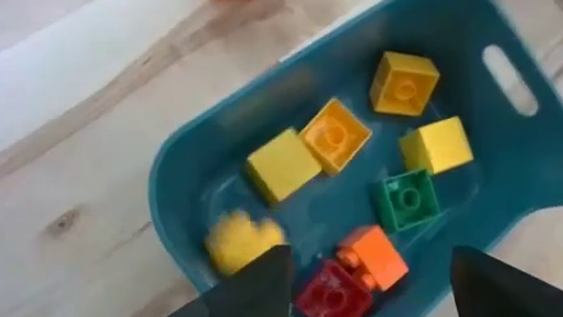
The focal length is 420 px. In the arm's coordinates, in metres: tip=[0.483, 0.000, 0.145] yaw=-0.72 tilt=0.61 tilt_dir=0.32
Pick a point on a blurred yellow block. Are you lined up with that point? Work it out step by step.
Blurred yellow block: at (236, 239)
Where the gripper would land, going straight down: (271, 261)
Offset right in the picture ~ -0.024 m
Offset up in the picture ~ 0.011 m
Picture right, in the arm's axes = (cos(yaw), sin(yaw)) = (cos(-0.72), sin(-0.72)) = (0.752, -0.659)
Picture up, in the arm's axes = (-sin(yaw), cos(yaw)) = (0.659, 0.752)
Move = offset right * picture right + offset up * picture up = -0.024 * (0.752, -0.659) + 0.011 * (0.659, 0.752) = (-0.011, 0.024) m
Goal = tip + move = (0.483, 0.000) + (-0.011, 0.024) = (0.472, 0.024) m
Length of the move = sqrt((-0.011)**2 + 0.024**2) = 0.026 m
Lined up (within 0.02 m)? 0.026 >= 0.02, so no
